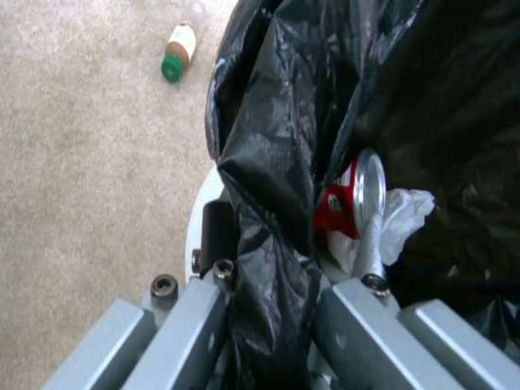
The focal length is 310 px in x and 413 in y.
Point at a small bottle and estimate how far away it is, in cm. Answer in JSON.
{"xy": [180, 49], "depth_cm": 59.3}
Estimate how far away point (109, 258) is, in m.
0.454
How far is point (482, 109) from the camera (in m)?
0.172
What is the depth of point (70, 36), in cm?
58.7
